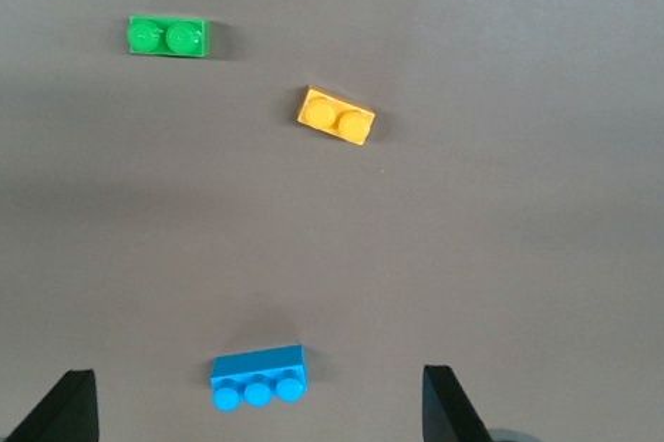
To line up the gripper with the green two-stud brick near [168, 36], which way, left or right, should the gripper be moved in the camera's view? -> left
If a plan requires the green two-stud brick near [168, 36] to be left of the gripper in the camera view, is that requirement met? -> yes
